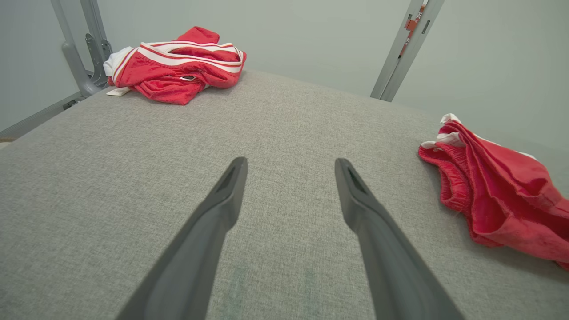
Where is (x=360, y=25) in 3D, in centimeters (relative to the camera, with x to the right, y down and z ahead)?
(21.6, -35.9, 60.4)

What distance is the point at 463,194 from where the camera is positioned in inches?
7.64

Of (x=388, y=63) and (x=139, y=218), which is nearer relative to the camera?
(x=139, y=218)

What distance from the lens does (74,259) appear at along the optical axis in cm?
14.1

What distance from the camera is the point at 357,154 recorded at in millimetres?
256

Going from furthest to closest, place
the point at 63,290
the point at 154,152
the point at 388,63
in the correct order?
the point at 388,63 → the point at 154,152 → the point at 63,290

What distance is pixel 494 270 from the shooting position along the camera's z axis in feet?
0.57

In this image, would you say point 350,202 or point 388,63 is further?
point 388,63

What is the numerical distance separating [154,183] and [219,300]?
0.369ft

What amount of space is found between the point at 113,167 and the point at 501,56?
2.976 feet

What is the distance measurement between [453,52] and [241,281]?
0.78m

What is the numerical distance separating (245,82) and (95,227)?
28.8cm

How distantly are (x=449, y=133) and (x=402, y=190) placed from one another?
10.0 centimetres

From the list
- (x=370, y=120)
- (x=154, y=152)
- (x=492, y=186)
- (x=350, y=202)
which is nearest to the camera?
(x=350, y=202)

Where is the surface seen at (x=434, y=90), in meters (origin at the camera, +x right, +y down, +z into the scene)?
(0.476, -0.194, 0.672)

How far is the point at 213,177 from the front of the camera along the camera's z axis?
20.3 cm

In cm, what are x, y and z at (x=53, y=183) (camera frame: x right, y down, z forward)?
(-20.0, 2.7, 17.7)

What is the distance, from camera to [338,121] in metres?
0.31

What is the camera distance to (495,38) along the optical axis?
557 millimetres

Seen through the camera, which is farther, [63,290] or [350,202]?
[63,290]

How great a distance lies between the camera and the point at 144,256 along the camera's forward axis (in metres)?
0.15

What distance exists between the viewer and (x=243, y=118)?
10.93 inches

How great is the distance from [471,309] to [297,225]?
144 millimetres
